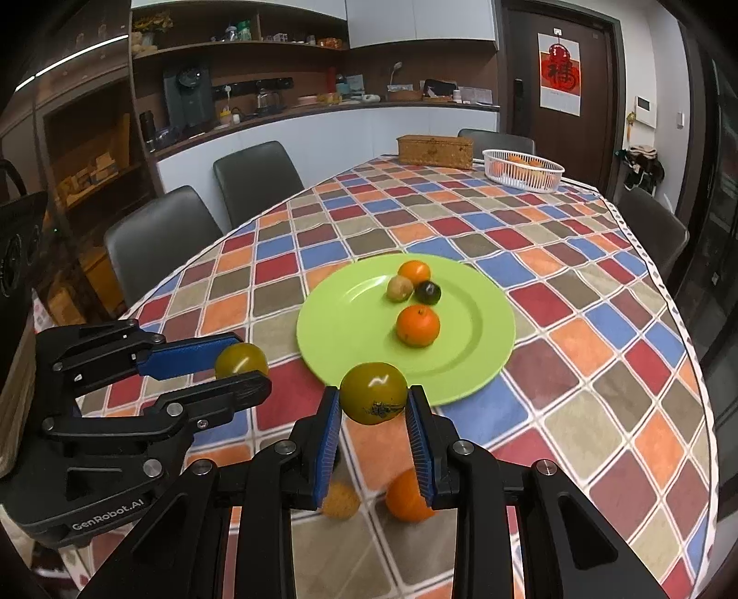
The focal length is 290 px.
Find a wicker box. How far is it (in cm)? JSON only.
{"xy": [426, 150], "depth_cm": 80.9}
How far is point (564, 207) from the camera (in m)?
0.55
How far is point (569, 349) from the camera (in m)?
0.25
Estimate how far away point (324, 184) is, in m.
0.74
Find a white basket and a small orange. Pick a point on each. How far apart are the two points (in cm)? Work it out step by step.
White basket: pixel (544, 179), depth ≈ 62.3 cm
Small orange: pixel (419, 325), depth ≈ 24.8 cm
Gap across the image ≈ 58.9 cm
Depth gap = 62.3 - 24.8 = 37.5 cm
Straight-line distance = sqrt(gap across the image^2 + depth gap^2) = sqrt(58.9^2 + 37.5^2) = 69.8 cm
